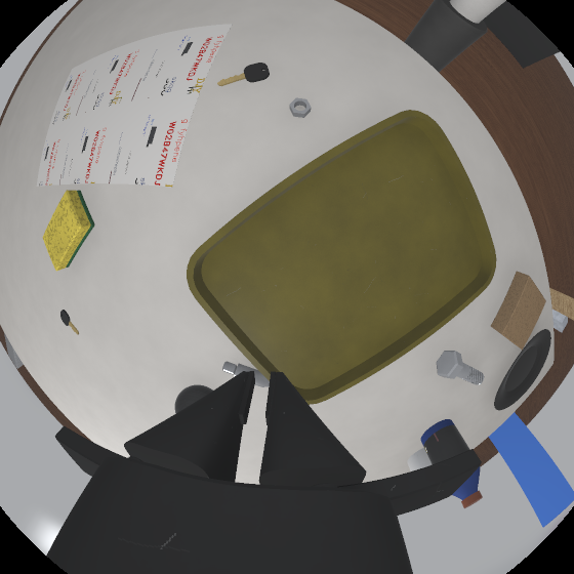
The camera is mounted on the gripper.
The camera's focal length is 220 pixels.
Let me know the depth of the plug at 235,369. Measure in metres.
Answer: 0.216 metres
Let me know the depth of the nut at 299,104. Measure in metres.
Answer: 0.150 metres
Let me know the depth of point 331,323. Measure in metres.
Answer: 0.207 metres
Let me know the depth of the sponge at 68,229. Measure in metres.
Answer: 0.163 metres
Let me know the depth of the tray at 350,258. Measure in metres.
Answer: 0.189 metres
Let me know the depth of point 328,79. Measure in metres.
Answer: 0.142 metres
